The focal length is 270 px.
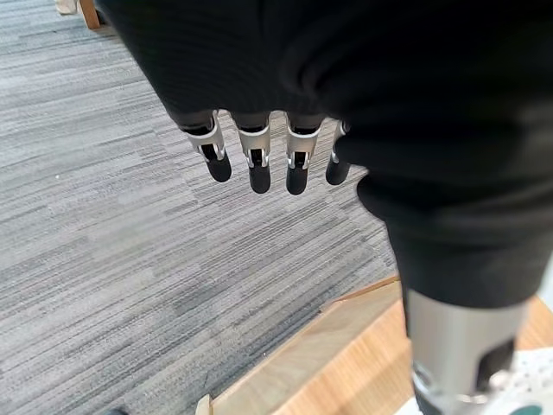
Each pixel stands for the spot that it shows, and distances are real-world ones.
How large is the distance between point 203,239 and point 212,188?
0.14 meters

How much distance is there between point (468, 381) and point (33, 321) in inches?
26.01

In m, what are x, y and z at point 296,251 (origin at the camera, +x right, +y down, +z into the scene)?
(0.037, 0.069, 0.672)

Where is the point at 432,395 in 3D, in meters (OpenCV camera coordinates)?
(0.038, 0.043, 0.068)

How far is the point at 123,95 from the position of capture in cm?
73.7

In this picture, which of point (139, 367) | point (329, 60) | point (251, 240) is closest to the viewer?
point (329, 60)

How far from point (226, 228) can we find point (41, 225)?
371 mm

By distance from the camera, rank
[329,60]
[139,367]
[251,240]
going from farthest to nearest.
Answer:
1. [251,240]
2. [139,367]
3. [329,60]

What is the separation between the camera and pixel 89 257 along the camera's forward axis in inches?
21.62

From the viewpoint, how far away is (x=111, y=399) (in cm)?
46.9

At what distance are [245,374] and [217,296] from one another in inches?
6.41

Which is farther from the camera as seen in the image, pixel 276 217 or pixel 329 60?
pixel 276 217

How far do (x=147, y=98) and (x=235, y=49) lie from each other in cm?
83.6

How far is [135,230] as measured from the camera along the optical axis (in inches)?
23.42

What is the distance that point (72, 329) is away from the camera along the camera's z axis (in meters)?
0.49

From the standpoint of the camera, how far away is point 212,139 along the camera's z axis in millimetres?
139

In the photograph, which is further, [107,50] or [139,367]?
[107,50]

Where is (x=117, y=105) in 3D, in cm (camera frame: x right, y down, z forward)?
(-43.6, -31.5, 72.0)

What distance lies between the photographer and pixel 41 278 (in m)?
0.51

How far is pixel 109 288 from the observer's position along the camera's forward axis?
0.54 metres

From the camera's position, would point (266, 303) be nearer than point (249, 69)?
No

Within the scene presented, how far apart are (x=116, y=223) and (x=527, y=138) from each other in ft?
2.23

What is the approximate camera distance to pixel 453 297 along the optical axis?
53 mm
